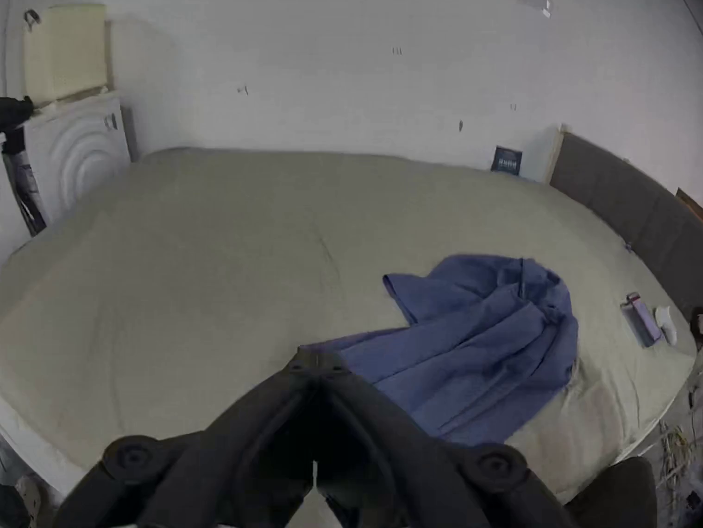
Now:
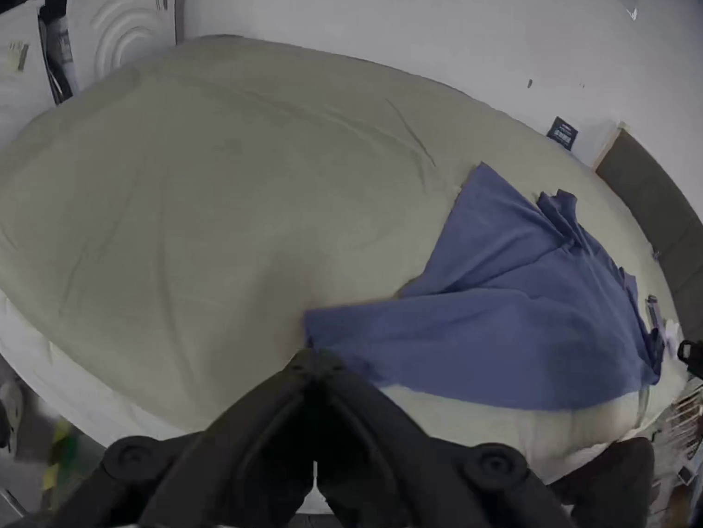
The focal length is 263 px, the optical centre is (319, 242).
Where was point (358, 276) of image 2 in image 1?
hidden
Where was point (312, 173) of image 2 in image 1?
[223, 313]
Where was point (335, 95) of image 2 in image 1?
[256, 214]
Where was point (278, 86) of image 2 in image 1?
[206, 216]
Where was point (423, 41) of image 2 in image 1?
[349, 118]
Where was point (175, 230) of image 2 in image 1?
[127, 376]
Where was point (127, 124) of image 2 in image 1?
[88, 272]
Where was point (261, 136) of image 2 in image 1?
[186, 281]
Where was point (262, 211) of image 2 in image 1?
[184, 356]
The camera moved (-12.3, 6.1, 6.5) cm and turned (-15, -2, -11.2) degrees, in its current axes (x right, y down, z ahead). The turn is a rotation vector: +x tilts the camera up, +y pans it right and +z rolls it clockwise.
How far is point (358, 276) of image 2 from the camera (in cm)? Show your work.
Same point in image 1: hidden, so can't triangulate
Depth by eye ≈ 22.4 cm
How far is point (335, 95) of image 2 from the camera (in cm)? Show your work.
Same point in image 1: (256, 214)
Lens distortion: too large to triangulate
Depth by eye ≈ 47.3 cm
